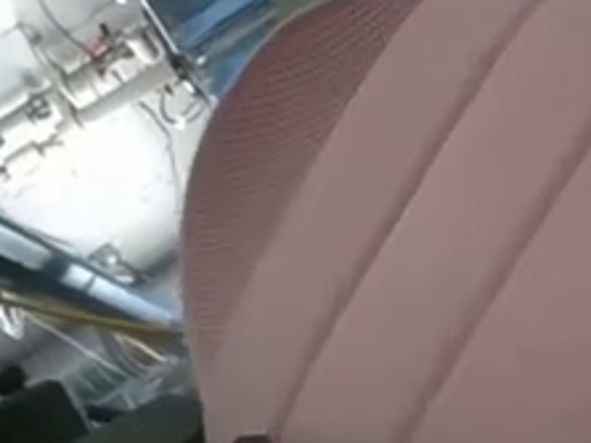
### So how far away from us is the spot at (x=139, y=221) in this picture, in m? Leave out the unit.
3.90

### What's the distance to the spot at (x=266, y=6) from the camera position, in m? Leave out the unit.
2.69

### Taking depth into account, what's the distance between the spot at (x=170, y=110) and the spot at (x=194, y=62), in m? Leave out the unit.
0.69

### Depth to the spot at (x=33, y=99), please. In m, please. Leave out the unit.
3.04

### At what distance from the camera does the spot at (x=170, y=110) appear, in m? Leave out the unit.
3.37

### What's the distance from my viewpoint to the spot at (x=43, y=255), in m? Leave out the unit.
2.39

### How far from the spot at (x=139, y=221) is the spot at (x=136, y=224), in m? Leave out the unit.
0.02

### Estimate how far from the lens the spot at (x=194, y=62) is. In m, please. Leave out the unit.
2.70

